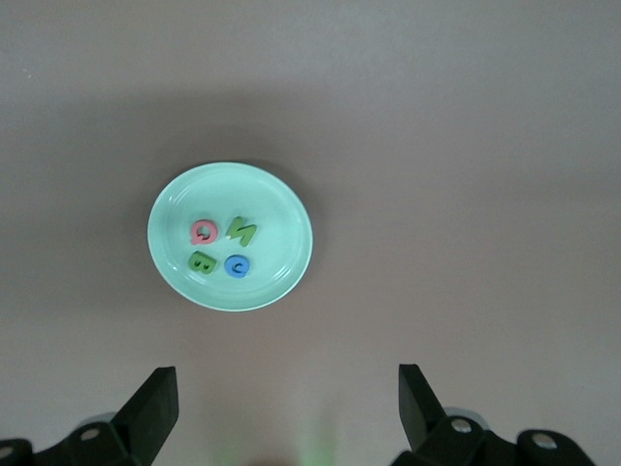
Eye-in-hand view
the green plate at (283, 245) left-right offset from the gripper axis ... Left: 23 mm
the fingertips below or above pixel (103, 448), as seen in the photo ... Above
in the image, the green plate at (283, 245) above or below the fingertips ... Above
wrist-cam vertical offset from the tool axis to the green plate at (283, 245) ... Up: 9 mm
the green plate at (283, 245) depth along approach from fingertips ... 325 mm
